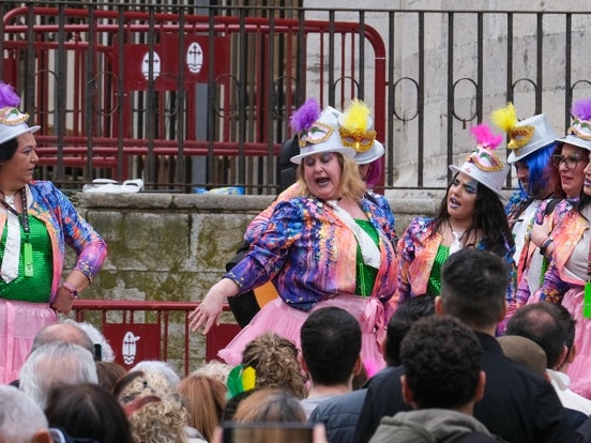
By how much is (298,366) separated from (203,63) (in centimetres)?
1350

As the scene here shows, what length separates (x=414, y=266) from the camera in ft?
59.6

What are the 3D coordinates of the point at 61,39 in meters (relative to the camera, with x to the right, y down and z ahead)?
(-1.35, -1.05, 22.82)

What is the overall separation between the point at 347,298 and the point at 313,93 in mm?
11559

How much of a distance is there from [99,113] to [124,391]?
13485 millimetres

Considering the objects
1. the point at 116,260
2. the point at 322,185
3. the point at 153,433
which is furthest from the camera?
the point at 116,260

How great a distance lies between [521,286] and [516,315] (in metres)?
4.45

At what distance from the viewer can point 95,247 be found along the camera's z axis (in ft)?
57.5

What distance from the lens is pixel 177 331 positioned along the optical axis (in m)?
20.9

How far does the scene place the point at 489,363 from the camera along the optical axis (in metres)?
11.2

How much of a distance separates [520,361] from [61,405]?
8.93 ft

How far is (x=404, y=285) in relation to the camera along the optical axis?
18304mm

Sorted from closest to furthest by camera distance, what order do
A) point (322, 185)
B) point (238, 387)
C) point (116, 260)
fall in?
point (238, 387), point (322, 185), point (116, 260)

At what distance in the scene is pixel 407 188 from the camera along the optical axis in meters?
23.8

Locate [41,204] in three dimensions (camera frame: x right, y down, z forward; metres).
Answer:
(-1.12, -0.07, 17.47)

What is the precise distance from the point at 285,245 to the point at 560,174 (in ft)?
5.42

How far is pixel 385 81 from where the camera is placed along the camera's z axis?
25336 mm

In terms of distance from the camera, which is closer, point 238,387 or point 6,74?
point 238,387

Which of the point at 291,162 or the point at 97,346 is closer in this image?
the point at 97,346

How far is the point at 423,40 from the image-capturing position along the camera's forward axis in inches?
933

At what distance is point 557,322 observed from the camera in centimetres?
1347

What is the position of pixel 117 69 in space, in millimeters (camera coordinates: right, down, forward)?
(-1092, -935, 24322)
